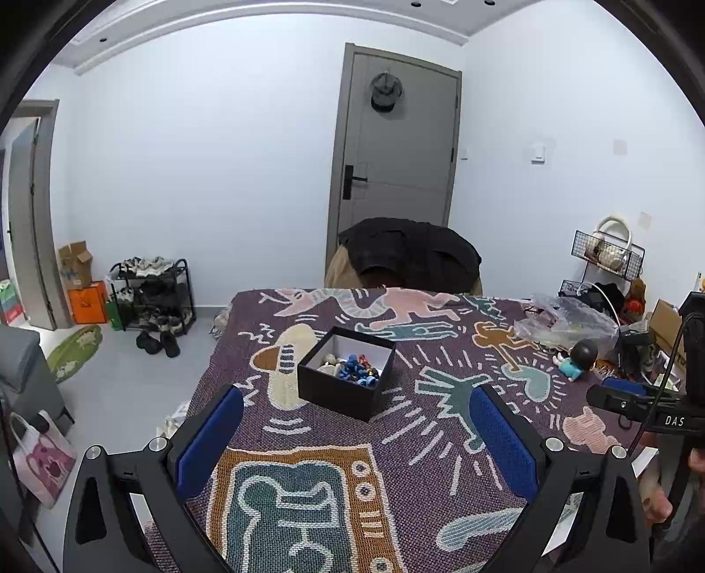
Q: Tell me the distance from the viewpoint to point (198,335).
[A] 1.690 metres [B] 2.386 metres [C] 1.196 metres [D] 3.371 metres
A: A
Q: Give the depth of point (535,389) relative to the camera.
[A] 0.219 metres [B] 0.391 metres
A: B
Q: Camera distance of point (360,117)?
[A] 2.378 metres [B] 1.470 metres
A: B
Q: Point (265,385) farther than point (482,476) by?
[A] 0.119 metres [B] 0.056 metres
A: A
